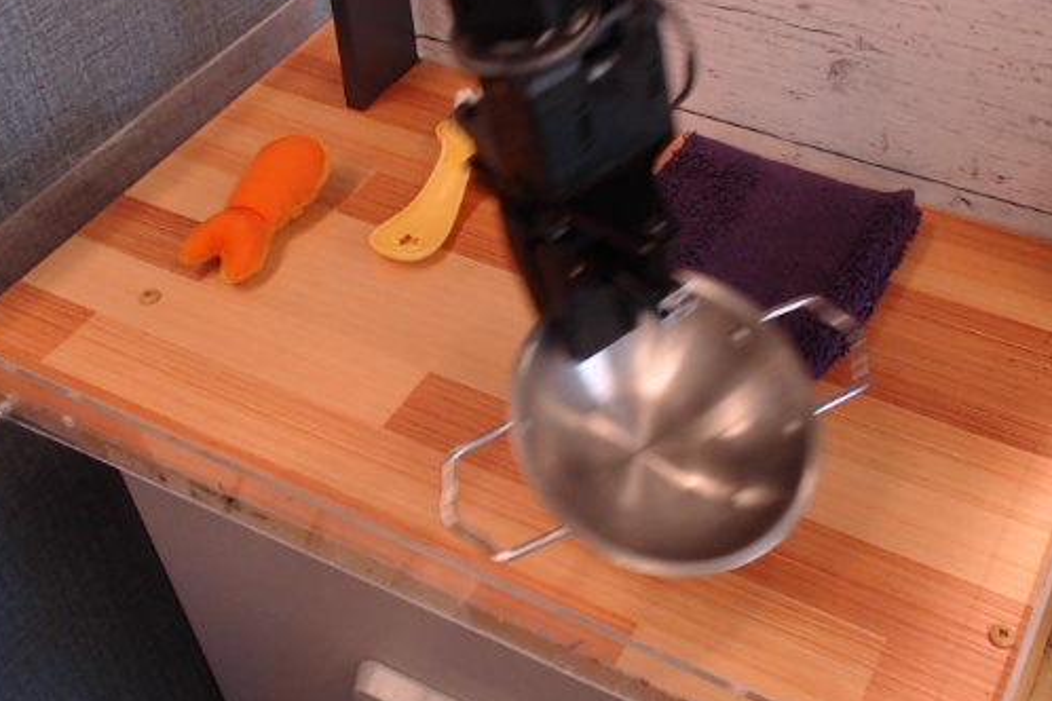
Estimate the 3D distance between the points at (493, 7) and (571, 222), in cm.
7.4
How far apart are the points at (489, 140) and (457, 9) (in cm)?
6.0
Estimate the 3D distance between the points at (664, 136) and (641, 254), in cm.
3.7
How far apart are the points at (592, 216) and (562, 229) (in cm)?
3.3
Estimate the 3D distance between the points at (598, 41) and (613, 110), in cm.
2.2
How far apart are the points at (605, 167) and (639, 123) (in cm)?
1.6
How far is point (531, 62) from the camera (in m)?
0.327
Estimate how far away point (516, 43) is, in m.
0.332
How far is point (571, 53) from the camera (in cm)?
33.1
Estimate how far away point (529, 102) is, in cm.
33.8
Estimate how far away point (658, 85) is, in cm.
36.2
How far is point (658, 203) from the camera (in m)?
0.346
